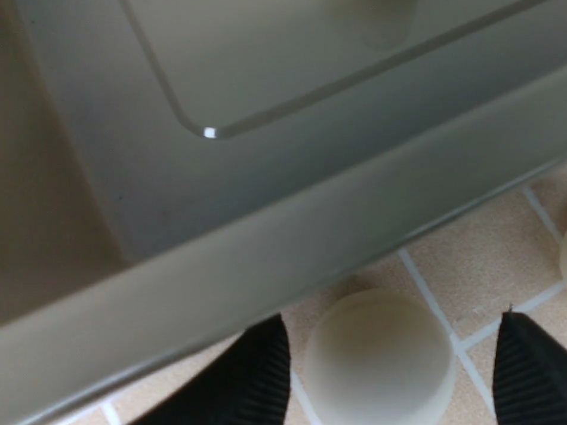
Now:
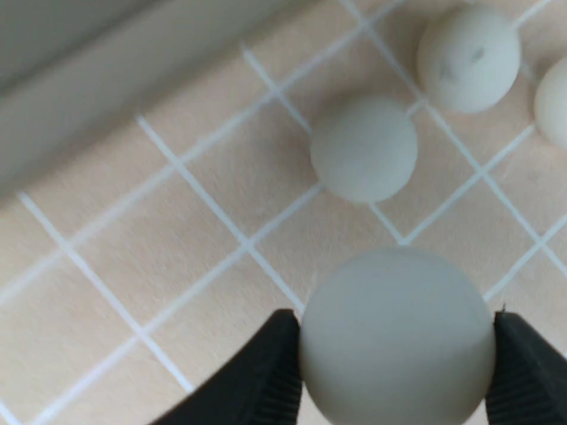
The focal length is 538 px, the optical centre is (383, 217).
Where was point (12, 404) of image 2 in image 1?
out of view
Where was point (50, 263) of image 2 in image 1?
hidden
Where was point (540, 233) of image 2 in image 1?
out of view
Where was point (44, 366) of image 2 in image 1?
out of view
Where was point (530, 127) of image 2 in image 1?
out of view
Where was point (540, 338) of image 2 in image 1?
on the gripper
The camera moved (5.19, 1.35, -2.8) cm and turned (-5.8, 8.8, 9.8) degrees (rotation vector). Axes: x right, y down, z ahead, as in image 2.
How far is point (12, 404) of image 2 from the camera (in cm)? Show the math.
In image 1: out of view, so can't triangulate
Estimated depth ≈ 17.8 cm
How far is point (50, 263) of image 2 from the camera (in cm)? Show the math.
In image 1: hidden, so can't triangulate
Estimated depth ≈ 18.6 cm
